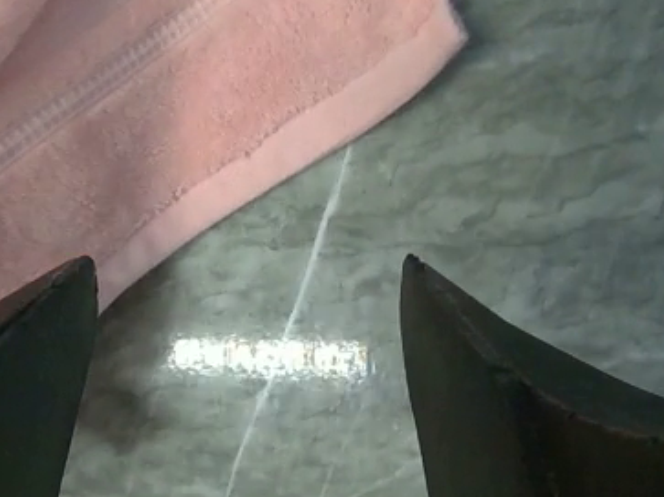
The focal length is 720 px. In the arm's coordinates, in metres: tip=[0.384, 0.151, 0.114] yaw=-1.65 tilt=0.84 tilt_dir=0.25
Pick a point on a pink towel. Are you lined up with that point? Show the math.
Pink towel: pixel (19, 15)
Spot straight below the gripper: (363, 216)
Offset right in the picture ≈ -0.097 m
Offset up in the picture ≈ 0.065 m
Picture right, in the arm's axes = (cos(yaw), sin(yaw)) = (cos(-1.65), sin(-1.65)) = (-0.079, -0.997)
Picture up, in the arm's axes = (-sin(yaw), cos(yaw)) = (0.997, -0.079)
Move = offset right × picture right + offset up × picture up = -0.097 × (-0.079, -0.997) + 0.065 × (0.997, -0.079) = (0.072, 0.092) m
New position = tip + move = (0.384, 0.151) + (0.072, 0.092) = (0.456, 0.243) m
Length of the move = √(0.072² + 0.092²) = 0.117 m
Lined up (within 0.02 m)? 0.117 ≥ 0.02, so no
